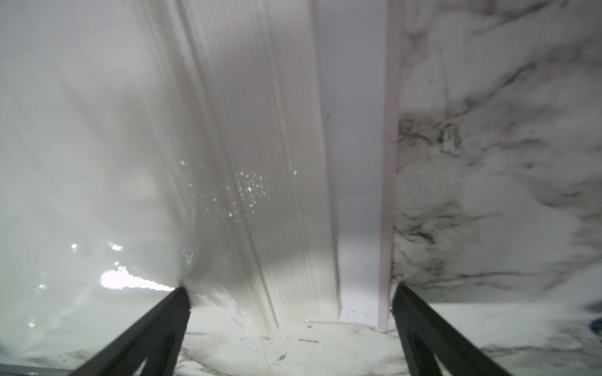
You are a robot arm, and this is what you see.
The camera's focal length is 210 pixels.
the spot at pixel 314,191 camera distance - 7.5 centimetres
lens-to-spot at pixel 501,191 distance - 6.6 centimetres
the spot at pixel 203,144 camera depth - 7.1 centimetres
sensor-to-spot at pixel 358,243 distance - 8.3 centimetres
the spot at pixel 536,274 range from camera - 7.9 centimetres
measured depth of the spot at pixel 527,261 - 7.7 centimetres
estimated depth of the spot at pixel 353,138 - 6.5 centimetres
